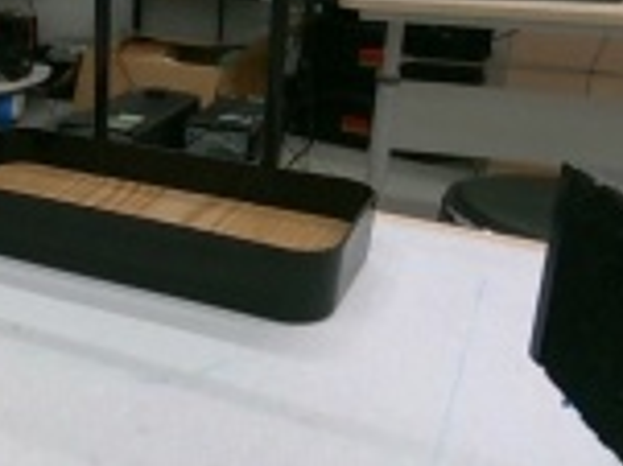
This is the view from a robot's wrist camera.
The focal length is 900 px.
[request] what is distance of the tray at <142, 253> to the camera
Tell me briefly.
[reply] It's roughly 35.3 cm from the lens.
